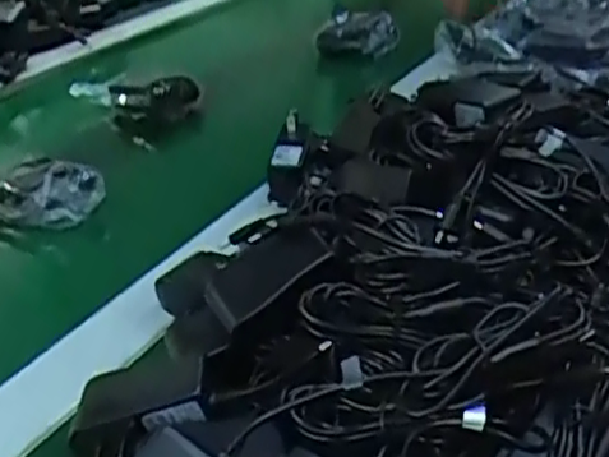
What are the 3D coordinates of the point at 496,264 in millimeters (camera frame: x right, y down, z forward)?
(94, 18, 409)

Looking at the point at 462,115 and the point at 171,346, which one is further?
the point at 462,115

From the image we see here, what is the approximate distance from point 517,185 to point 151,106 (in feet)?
1.525

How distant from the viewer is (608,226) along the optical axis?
1.562 feet

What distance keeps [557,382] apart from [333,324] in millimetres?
107

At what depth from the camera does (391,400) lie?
37.6 cm

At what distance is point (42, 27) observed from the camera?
1.095 meters

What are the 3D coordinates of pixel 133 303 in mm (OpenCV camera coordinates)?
(-112, 49, 550)

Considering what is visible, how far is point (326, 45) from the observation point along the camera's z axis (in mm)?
1124

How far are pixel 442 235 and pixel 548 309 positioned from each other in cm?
7.7

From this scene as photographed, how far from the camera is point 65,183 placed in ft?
2.246

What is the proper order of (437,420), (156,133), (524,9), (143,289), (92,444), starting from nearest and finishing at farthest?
1. (437,420)
2. (92,444)
3. (143,289)
4. (156,133)
5. (524,9)

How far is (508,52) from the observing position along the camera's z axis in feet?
3.096

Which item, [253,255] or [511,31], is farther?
[511,31]

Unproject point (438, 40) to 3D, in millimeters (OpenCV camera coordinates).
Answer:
(167, -235, 1037)

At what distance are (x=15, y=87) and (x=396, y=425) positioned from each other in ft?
2.727

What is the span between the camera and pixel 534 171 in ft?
1.647

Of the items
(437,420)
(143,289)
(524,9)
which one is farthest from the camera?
(524,9)

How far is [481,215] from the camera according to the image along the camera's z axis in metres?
0.478

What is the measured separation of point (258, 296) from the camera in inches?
18.59

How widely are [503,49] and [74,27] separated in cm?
57.5

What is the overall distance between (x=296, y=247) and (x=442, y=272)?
3.89 inches

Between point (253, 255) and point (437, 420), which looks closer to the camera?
point (437, 420)
